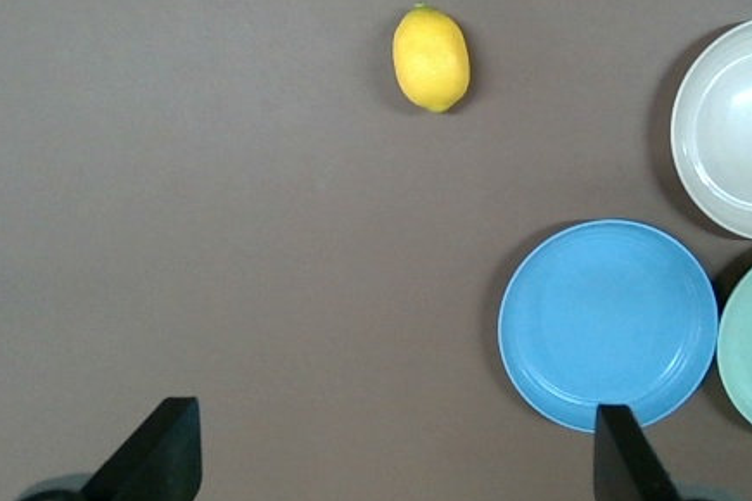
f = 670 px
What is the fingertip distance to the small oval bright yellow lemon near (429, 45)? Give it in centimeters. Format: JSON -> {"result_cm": 41.6}
